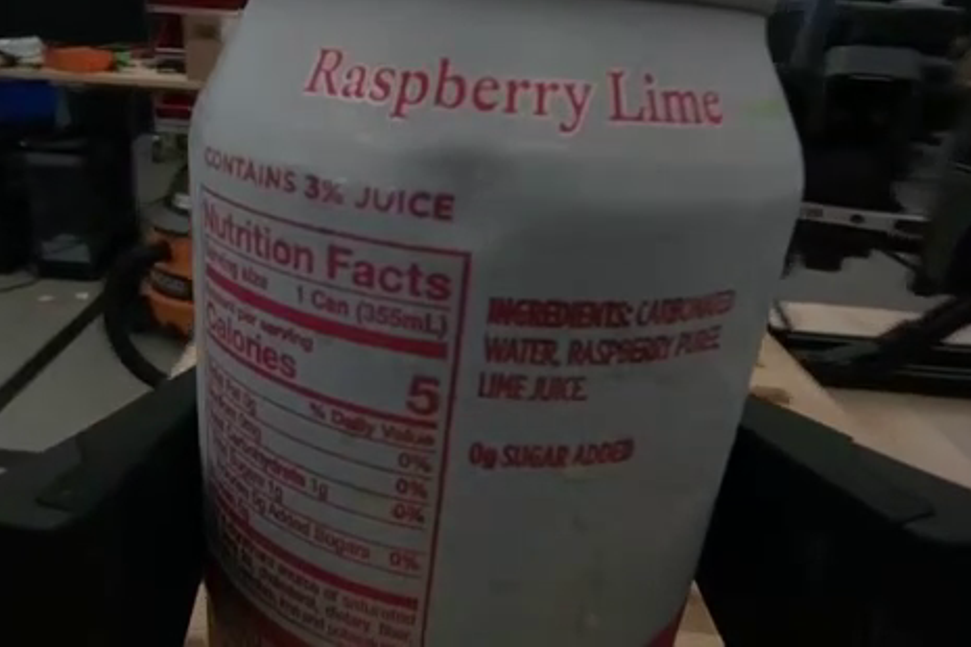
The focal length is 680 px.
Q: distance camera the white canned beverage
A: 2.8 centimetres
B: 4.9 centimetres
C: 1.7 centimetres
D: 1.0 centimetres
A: B: 4.9 centimetres
